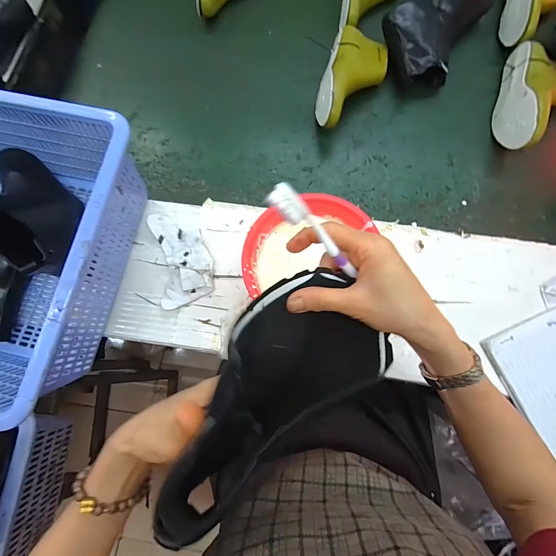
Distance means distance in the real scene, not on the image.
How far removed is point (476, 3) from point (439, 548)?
2.822 ft

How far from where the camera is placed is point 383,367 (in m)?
0.26

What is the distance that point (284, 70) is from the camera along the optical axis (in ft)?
2.03

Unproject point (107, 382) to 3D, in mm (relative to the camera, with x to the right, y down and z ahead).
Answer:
(-668, 409, 1156)

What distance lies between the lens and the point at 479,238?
0.47 metres

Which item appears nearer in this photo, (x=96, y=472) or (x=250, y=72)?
(x=96, y=472)

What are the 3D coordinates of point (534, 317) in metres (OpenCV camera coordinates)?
(0.387, 0.060, 0.445)

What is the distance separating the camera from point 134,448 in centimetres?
24.2

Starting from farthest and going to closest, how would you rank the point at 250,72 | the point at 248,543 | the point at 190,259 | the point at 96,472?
1. the point at 250,72
2. the point at 190,259
3. the point at 96,472
4. the point at 248,543

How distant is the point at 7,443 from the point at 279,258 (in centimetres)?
41.4

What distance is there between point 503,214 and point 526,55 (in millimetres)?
301

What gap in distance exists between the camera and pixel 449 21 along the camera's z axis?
1.836 feet

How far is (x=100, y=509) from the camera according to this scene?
9.89 inches

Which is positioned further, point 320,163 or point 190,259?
point 320,163

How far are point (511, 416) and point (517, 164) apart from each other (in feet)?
1.61

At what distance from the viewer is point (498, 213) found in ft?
1.72

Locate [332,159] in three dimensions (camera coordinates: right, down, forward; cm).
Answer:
(10.3, -22.3, 55.7)

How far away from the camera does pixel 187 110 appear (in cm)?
59.9

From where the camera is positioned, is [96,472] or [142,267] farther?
[142,267]

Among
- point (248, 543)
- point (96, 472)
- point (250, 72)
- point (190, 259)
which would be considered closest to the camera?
point (248, 543)

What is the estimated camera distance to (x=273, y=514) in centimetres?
24.6

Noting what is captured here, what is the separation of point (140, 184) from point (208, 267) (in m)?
0.16
